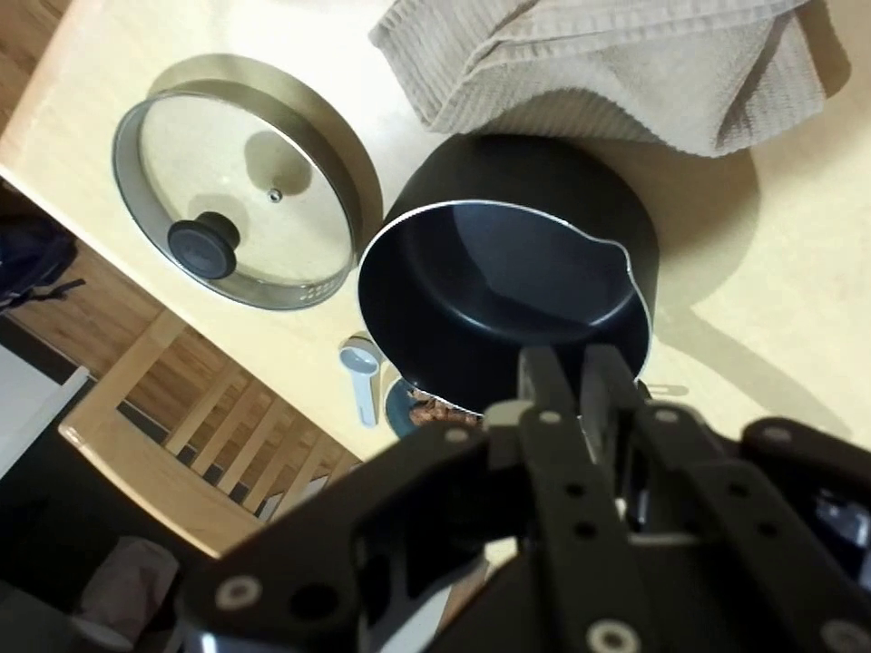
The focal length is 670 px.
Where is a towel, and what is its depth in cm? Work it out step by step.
Location: (684, 73)
Edge pixels: (397, 78), (818, 78)
Apparent span = 818 - 397 = 421 px
True span ~ 24.4 cm
Depth = focal length * true span / apparent span = 670 * 24.4 / 421 = 38.8 cm
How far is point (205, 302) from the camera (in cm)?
66.4
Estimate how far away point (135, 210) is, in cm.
56.7
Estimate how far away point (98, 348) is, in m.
2.336
